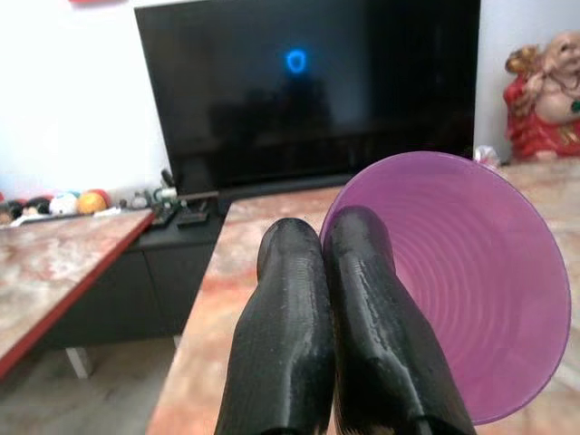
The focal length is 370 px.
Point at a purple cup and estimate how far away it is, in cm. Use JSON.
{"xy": [480, 266], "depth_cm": 13.0}
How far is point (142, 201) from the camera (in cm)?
140.1
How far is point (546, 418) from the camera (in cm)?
26.5
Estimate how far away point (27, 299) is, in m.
0.52
